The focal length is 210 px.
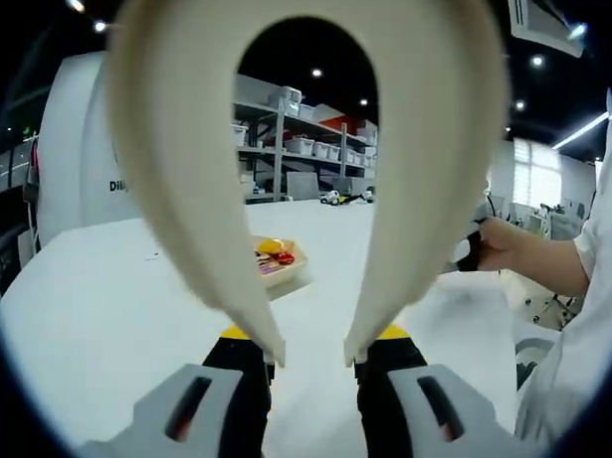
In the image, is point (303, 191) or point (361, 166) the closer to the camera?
point (303, 191)

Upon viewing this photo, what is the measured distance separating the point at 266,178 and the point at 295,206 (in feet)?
6.300

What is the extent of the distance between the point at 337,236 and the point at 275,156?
2126 mm

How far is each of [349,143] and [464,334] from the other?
14.073ft

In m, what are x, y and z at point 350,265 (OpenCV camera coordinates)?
(0.083, 0.068, 0.380)

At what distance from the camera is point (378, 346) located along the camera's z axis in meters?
0.076

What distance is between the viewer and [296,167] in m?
3.292

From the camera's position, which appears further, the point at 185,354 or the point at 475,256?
the point at 475,256

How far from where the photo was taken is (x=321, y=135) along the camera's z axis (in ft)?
11.584

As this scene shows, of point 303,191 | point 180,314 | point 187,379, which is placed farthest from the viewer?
point 303,191

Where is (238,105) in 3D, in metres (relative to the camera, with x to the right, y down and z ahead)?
(-0.797, -1.424, 2.046)

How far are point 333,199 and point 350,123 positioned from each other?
381.0cm

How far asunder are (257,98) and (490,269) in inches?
131.91

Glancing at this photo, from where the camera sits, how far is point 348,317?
0.752 feet

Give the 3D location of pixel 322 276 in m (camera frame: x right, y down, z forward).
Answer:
(0.027, 0.078, 0.336)

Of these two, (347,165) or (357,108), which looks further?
(357,108)

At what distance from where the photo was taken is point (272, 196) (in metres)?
2.521

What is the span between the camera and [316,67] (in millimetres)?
2713

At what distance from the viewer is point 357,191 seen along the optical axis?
3183mm

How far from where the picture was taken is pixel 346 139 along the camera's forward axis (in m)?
3.764

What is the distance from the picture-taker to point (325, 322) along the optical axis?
22.0cm

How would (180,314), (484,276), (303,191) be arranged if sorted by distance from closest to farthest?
(180,314) < (484,276) < (303,191)

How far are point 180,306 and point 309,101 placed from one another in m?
4.206
